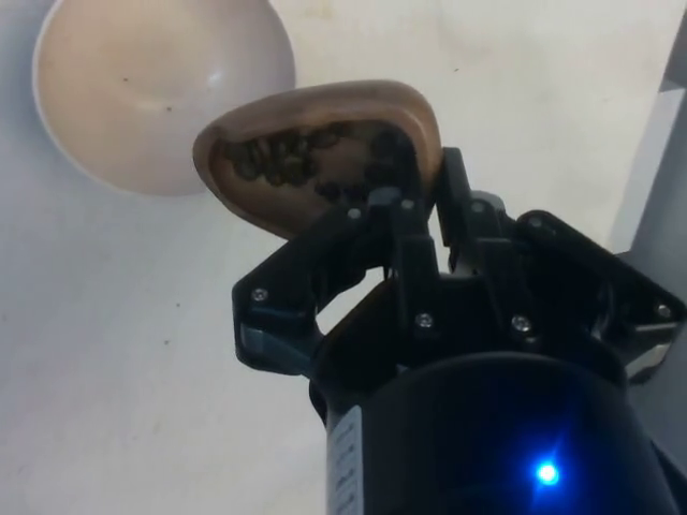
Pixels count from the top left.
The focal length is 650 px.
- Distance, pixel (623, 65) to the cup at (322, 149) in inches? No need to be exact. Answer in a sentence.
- The direct distance between pixel (623, 65) and the cup at (322, 149) works out to 13 inches.
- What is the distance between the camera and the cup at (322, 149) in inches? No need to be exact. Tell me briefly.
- The depth of the cup at (322, 149) is 8 inches.
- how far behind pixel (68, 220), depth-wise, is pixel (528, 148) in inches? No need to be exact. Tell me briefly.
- Depth-wise, pixel (528, 148) exceeds pixel (68, 220) by 4 inches.
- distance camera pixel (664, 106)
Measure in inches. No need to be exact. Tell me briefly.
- The depth of pixel (664, 106) is 21 inches.
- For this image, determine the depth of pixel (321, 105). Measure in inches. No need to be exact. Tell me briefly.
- Pixel (321, 105) appears at a camera distance of 8 inches.
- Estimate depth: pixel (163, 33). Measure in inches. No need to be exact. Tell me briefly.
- The z-distance from the camera to pixel (163, 33) is 13 inches.
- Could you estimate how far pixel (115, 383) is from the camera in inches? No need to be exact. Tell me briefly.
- The z-distance from the camera to pixel (115, 383) is 18 inches.
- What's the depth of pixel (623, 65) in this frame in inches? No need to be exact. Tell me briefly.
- The image puts pixel (623, 65) at a depth of 18 inches.
